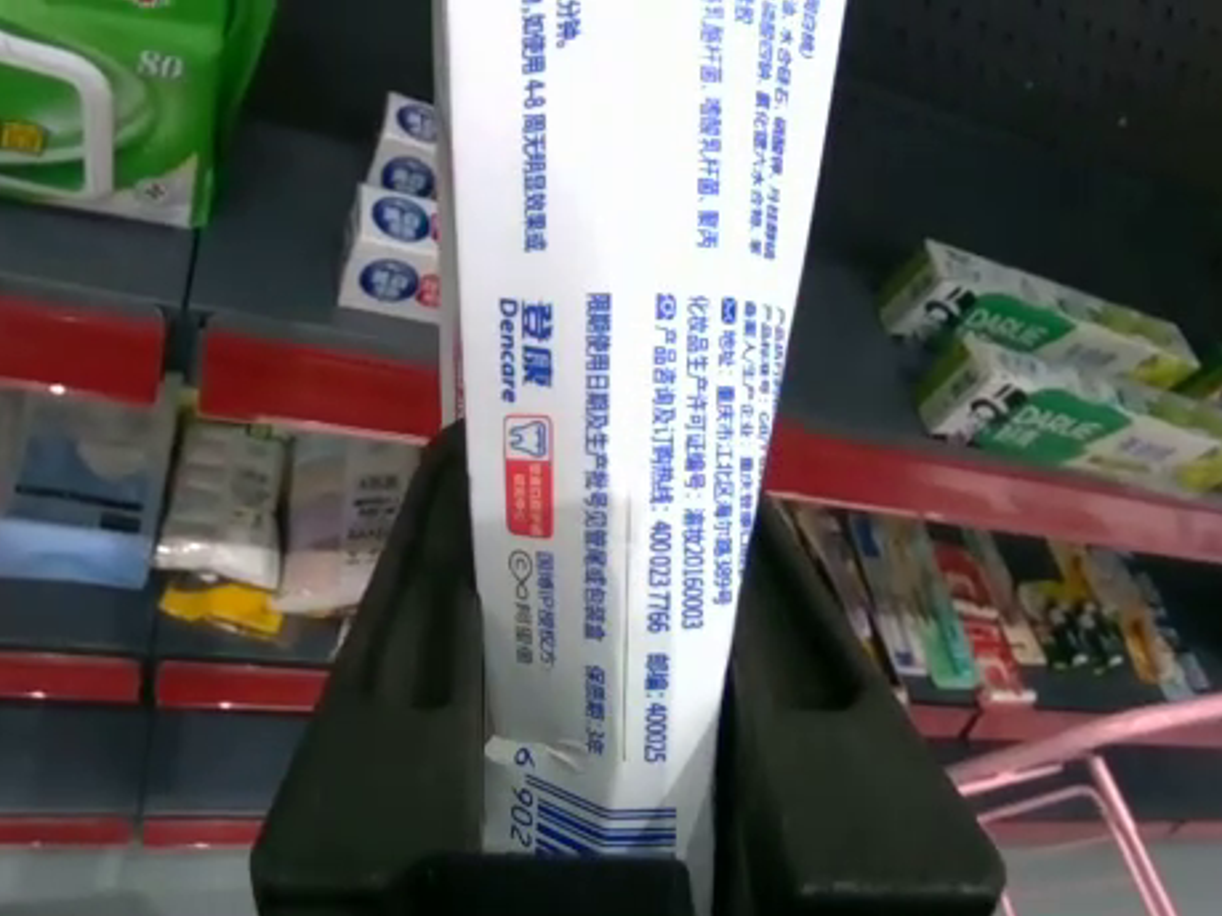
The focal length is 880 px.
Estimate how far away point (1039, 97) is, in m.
0.674
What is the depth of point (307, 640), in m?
0.761
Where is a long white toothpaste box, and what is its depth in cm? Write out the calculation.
Position in the image: (390, 275)
Endpoints: (388, 312), (405, 196)
Apparent size = sqrt((405 - 388)^2 + (312 - 196)^2) = 117 px
Actual size: about 5.2 cm
Depth = focal length * actual size / apparent size = 880 * 5.2 / 117 = 39.1 cm
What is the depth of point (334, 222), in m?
0.438
